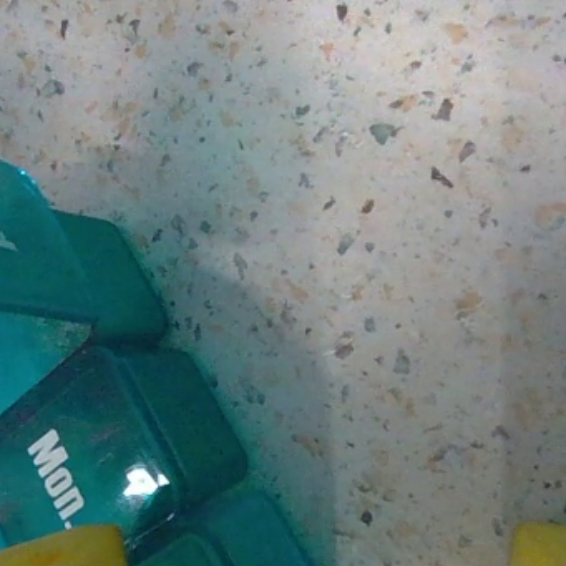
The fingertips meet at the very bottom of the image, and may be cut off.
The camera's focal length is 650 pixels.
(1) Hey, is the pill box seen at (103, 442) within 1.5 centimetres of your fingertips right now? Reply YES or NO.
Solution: NO.
